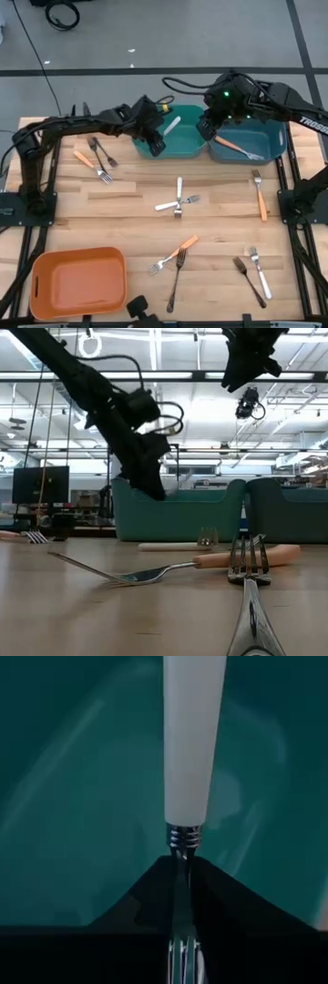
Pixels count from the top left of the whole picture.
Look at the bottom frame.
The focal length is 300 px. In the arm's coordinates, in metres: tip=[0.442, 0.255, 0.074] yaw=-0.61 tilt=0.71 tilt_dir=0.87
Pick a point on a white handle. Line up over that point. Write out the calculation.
White handle: pixel (192, 735)
Spot straight below the gripper: (187, 873)
Gap right in the image ≈ -0.005 m
Gap up in the image ≈ 0.026 m
Image right, in the arm's axes = (cos(yaw), sin(yaw)) = (cos(-0.61), sin(-0.61)) = (0.820, -0.573)
Image up, in the arm's axes = (-sin(yaw), cos(yaw)) = (0.573, 0.820)
Move = gap right × image right + gap up × image up = -0.005 × (0.820, -0.573) + 0.026 × (0.573, 0.820) = (0.011, 0.024) m
Target = tip + move = (0.442, 0.255) + (0.011, 0.024) = (0.453, 0.279) m
Length of the move = √(0.011² + 0.024²) = 0.026 m
Already lined up (within 0.02 m)? 0.026 ≥ 0.02, so no
